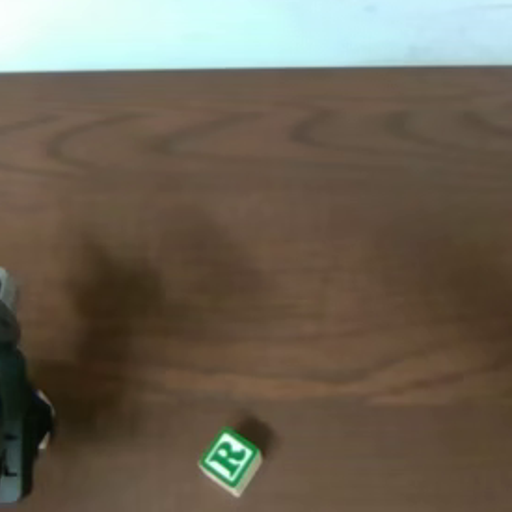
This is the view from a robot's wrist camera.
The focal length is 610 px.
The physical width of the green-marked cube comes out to 3cm.
